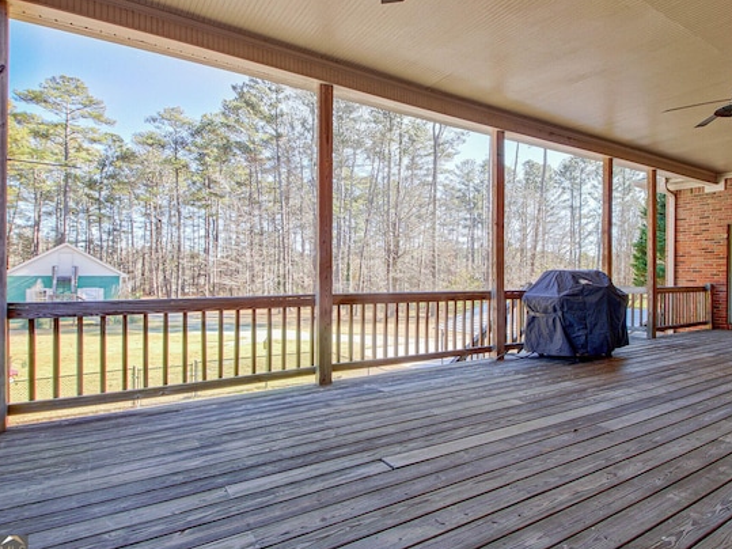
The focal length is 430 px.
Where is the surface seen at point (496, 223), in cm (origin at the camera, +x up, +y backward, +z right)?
(61, -512, 158)

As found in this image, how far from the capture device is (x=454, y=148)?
37.0ft

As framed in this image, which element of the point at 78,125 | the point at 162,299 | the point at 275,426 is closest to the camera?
the point at 275,426

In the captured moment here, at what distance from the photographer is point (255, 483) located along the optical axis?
6.73ft

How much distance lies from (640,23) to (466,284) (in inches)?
354

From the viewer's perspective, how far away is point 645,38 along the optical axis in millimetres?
3367

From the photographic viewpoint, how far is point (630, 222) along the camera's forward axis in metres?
15.2

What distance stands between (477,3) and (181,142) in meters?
5.13

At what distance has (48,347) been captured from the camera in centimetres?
504

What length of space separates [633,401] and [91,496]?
3.64 m

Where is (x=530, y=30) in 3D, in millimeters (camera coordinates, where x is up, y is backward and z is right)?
(1897, -3287, 1282)

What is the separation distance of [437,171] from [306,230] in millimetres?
4750

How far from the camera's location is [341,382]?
407 centimetres

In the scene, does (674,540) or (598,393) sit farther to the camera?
(598,393)

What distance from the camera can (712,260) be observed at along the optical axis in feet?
25.9

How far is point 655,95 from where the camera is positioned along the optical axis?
4484mm

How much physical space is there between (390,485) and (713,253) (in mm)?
8835

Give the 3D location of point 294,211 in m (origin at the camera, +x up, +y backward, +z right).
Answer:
(1.16, -7.87, -1.31)

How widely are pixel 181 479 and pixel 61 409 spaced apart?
154 centimetres

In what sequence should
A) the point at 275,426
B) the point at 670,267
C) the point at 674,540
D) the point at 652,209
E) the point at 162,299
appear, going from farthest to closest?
the point at 670,267, the point at 652,209, the point at 162,299, the point at 275,426, the point at 674,540

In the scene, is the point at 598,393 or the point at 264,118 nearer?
the point at 598,393

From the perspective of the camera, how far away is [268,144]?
25.3ft

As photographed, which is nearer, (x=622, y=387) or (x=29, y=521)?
(x=29, y=521)
